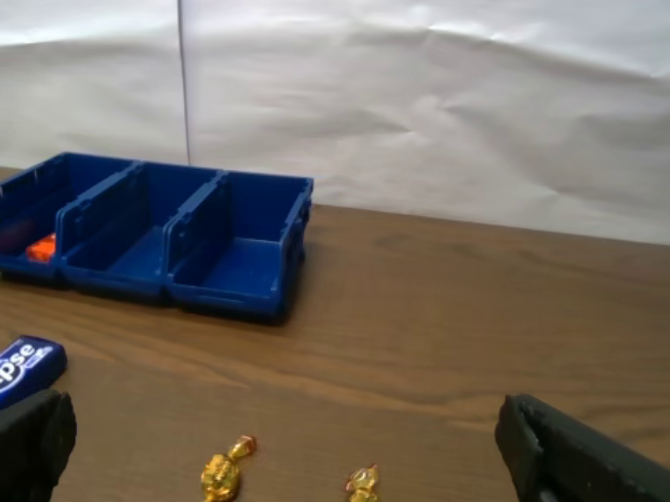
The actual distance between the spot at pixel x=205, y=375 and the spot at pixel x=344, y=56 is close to 37.0 cm.
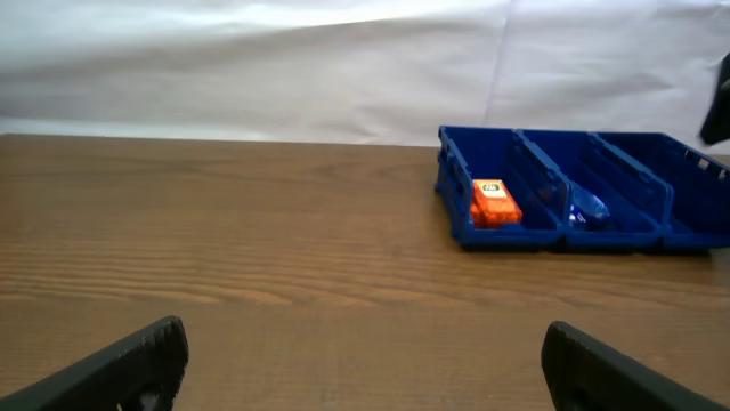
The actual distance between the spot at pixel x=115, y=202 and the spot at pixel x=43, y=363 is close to 22.1 cm.
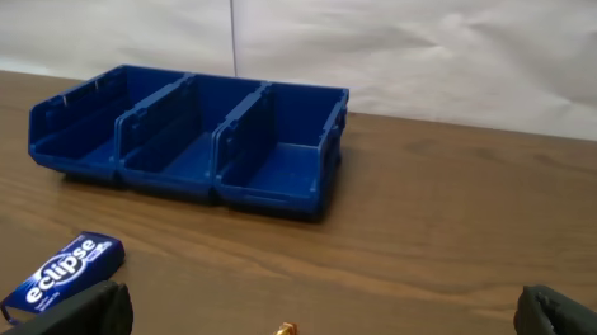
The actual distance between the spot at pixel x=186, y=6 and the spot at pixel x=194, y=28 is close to 3.0 cm.
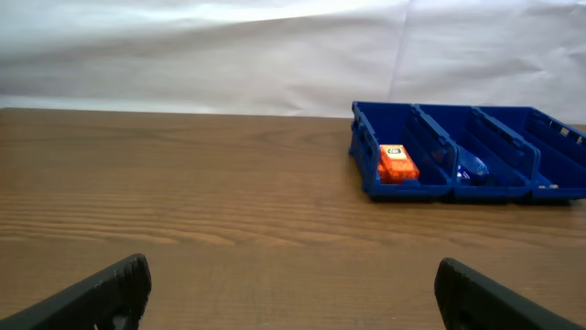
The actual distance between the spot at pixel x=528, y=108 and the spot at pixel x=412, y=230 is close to 30.8 cm.
